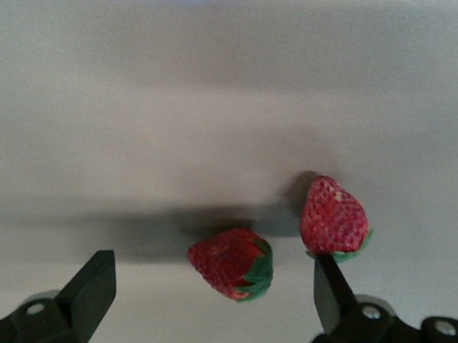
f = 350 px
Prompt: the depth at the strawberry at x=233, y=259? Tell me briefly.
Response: Estimated at 5.8 inches.

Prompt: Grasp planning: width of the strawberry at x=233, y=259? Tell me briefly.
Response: Looks like 1.3 inches.

